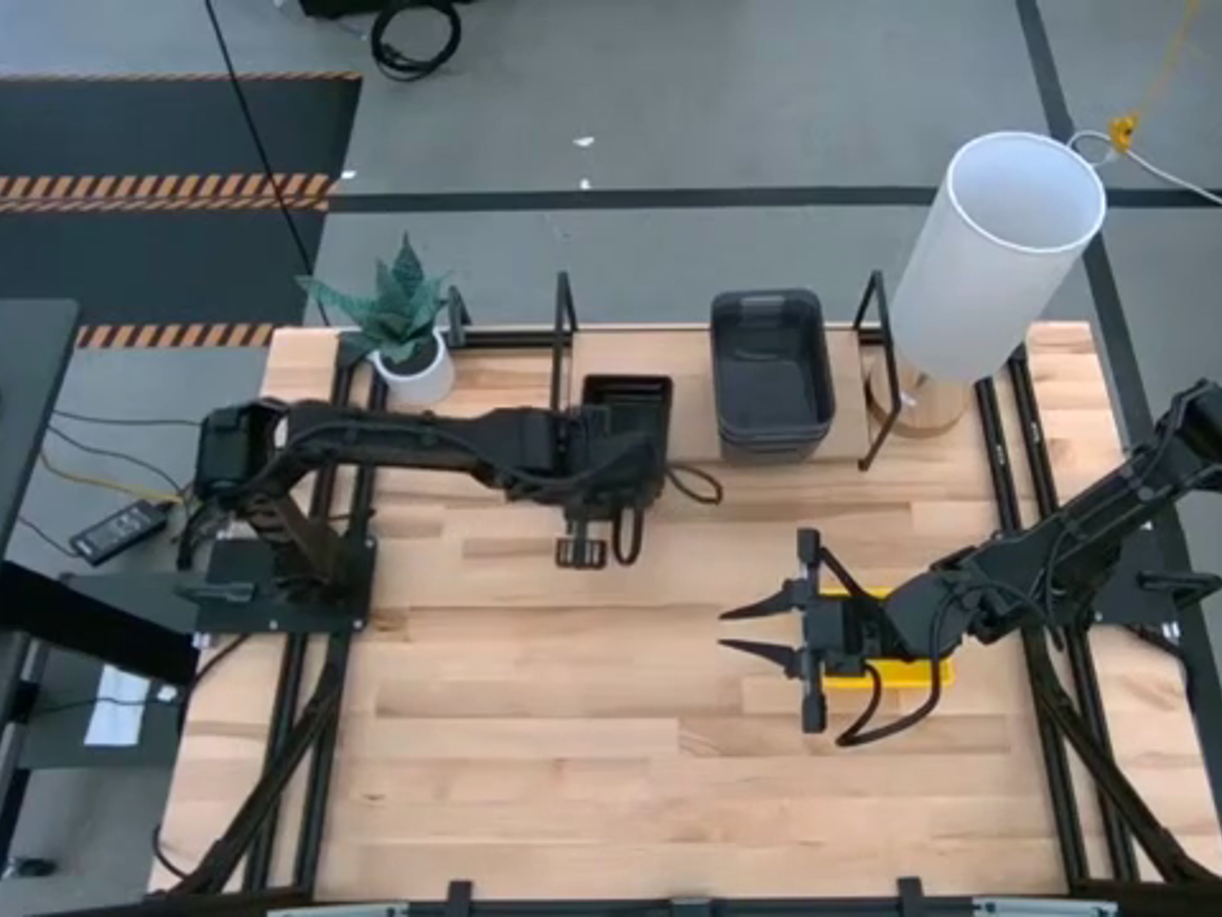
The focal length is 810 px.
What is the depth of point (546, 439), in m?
0.734
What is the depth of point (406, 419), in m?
0.698
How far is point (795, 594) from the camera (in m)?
0.737
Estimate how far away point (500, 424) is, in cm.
72.6
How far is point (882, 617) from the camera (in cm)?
71.4
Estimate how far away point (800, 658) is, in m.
0.734
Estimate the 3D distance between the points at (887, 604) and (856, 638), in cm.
5.0
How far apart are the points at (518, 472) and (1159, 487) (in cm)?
53.8
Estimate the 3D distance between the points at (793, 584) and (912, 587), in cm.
12.4
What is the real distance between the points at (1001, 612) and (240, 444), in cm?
66.5
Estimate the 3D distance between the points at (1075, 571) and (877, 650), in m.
0.322
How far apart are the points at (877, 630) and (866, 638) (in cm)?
1.1
